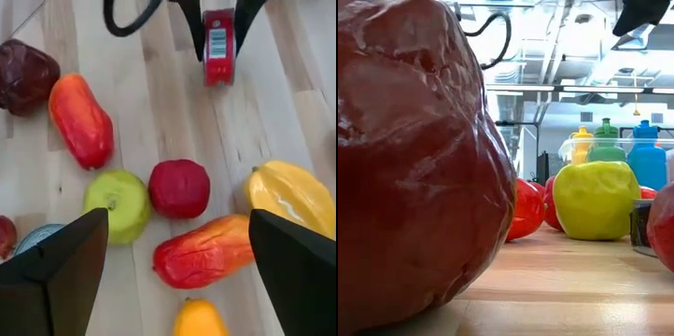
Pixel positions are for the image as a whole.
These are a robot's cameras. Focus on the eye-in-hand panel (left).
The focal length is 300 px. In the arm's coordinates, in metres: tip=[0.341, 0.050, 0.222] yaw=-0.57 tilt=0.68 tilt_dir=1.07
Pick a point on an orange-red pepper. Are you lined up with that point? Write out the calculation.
Orange-red pepper: pixel (204, 249)
Going straight down, the gripper lands at: (173, 250)
Offset right in the image ≈ 0.029 m
Offset up in the image ≈ 0.001 m
Image right, in the arm's axes = (cos(yaw), sin(yaw)) = (cos(-0.57), sin(-0.57)) = (0.842, -0.540)
Image up, in the arm's axes = (-sin(yaw), cos(yaw)) = (0.540, 0.842)
Move = offset right × image right + offset up × image up = 0.029 × (0.842, -0.540) + 0.001 × (0.540, 0.842) = (0.025, -0.015) m
Target = tip + move = (0.341, 0.050) + (0.025, -0.015) = (0.366, 0.035) m
Length of the move = √(0.025² + (-0.015)²) = 0.029 m
Lined up (within 0.02 m)? 0.029 ≥ 0.02, so no
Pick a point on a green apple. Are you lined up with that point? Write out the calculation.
Green apple: pixel (116, 205)
Going straight down, the gripper lands at: (173, 250)
Offset right in the image ≈ -0.053 m
Offset up in the image ≈ 0.040 m
Image right, in the arm's axes = (cos(yaw), sin(yaw)) = (cos(-0.57), sin(-0.57)) = (0.842, -0.540)
Image up, in the arm's axes = (-sin(yaw), cos(yaw)) = (0.540, 0.842)
Move = offset right × image right + offset up × image up = -0.053 × (0.842, -0.540) + 0.040 × (0.540, 0.842) = (-0.023, 0.062) m
Target = tip + move = (0.341, 0.050) + (-0.023, 0.062) = (0.318, 0.112) m
Length of the move = √((-0.023)² + 0.062²) = 0.066 m
Lined up (within 0.02 m)? 0.066 ≥ 0.02, so no
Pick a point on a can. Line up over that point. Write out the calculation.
Can: pixel (218, 46)
Going straight down, the gripper lands at: (173, 250)
Offset right in the image ≈ 0.049 m
Offset up in the image ≈ 0.199 m
Image right, in the arm's axes = (cos(yaw), sin(yaw)) = (cos(-0.57), sin(-0.57)) = (0.842, -0.540)
Image up, in the arm's axes = (-sin(yaw), cos(yaw)) = (0.540, 0.842)
Move = offset right × image right + offset up × image up = 0.049 × (0.842, -0.540) + 0.199 × (0.540, 0.842) = (0.149, 0.141) m
Target = tip + move = (0.341, 0.050) + (0.149, 0.141) = (0.490, 0.191) m
Length of the move = √(0.149² + 0.141²) = 0.205 m
Lined up before the move (within 0.02 m)? 0.205 ≥ 0.02, so no
